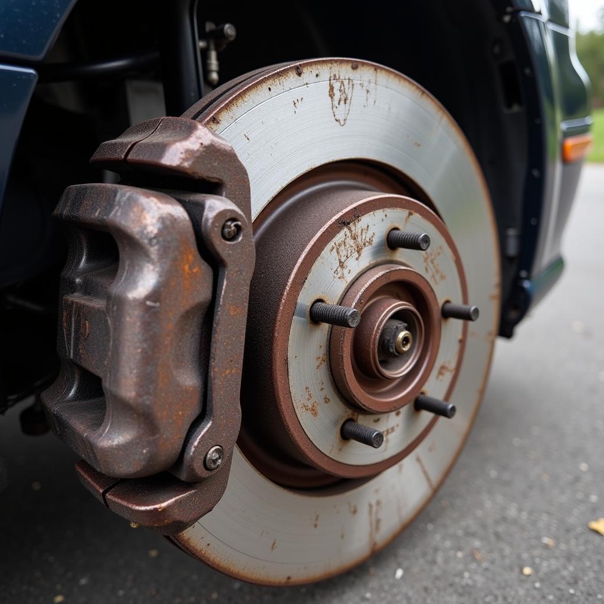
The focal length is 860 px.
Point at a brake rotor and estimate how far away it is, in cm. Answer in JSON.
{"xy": [342, 255], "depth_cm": 50.2}
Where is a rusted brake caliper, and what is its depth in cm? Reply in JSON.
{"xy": [154, 322], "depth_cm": 41.2}
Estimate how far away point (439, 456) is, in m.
0.64
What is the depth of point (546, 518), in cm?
67.5
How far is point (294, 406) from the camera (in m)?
0.49
